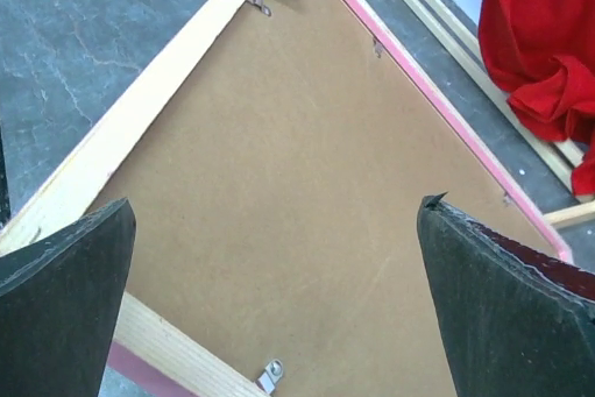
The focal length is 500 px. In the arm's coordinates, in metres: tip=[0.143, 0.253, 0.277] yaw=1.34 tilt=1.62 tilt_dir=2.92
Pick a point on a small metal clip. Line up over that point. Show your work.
Small metal clip: at (267, 381)
Spot straight below the gripper: (232, 312)
Error right in the picture ≈ 0.017 m
Error up in the picture ≈ -0.022 m
Picture right, in the arm's axes = (cos(yaw), sin(yaw)) = (cos(1.34), sin(1.34)) = (0.229, 0.973)
Picture up, in the arm's axes = (-sin(yaw), cos(yaw)) = (-0.973, 0.229)
Move = error right × picture right + error up × picture up = 0.017 × (0.229, 0.973) + (-0.022) × (-0.973, 0.229) = (0.025, 0.012) m
Goal = tip + move = (0.143, 0.253) + (0.025, 0.012) = (0.168, 0.265) m
Distance to move = √(0.025² + 0.012²) = 0.028 m
Lined up before the move (within 0.02 m)? 0.028 ≥ 0.02, so no
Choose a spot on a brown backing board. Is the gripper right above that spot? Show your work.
Brown backing board: at (291, 156)
Spot straight below the gripper: (232, 312)
Error right in the picture ≈ 0.027 m
Error up in the picture ≈ 0.094 m
Picture right, in the arm's axes = (cos(yaw), sin(yaw)) = (cos(1.34), sin(1.34)) = (0.229, 0.973)
Picture up, in the arm's axes = (-sin(yaw), cos(yaw)) = (-0.973, 0.229)
Move = error right × picture right + error up × picture up = 0.027 × (0.229, 0.973) + 0.094 × (-0.973, 0.229) = (-0.085, 0.048) m
Goal = tip + move = (0.143, 0.253) + (-0.085, 0.048) = (0.058, 0.301) m
Distance to move = √((-0.085)² + 0.048²) = 0.098 m
Lined up (within 0.02 m)? 0.098 ≥ 0.02, so no
